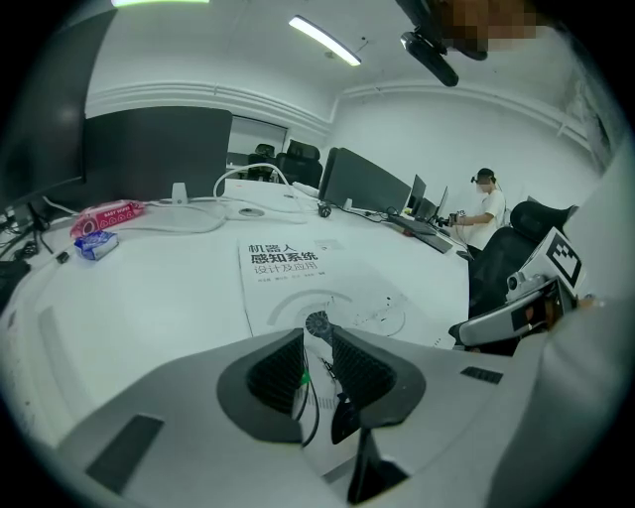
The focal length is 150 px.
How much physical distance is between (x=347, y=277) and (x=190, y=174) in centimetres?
45.2

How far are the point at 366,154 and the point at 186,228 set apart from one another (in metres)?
3.19

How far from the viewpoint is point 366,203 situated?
76.8 centimetres

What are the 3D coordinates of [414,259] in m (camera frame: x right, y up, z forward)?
(0.258, -0.006, 0.359)

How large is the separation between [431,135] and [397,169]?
78.1 cm

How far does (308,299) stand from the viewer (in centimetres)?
14.7

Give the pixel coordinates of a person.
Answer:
[486,203]

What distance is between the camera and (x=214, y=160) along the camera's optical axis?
0.31 meters

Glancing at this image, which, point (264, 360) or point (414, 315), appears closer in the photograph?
point (264, 360)

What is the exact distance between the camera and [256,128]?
98.41 inches

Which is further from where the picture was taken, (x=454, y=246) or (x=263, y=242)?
(x=454, y=246)

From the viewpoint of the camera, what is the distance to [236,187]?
617 mm

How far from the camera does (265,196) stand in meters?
0.55

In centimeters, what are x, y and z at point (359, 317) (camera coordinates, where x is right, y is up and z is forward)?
(4.2, -6.0, 14.0)

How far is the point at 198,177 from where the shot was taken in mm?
309

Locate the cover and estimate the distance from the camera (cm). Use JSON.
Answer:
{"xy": [298, 288], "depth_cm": 15.7}

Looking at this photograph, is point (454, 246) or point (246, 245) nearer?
point (246, 245)

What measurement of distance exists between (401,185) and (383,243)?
0.74m

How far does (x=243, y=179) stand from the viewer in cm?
237.6
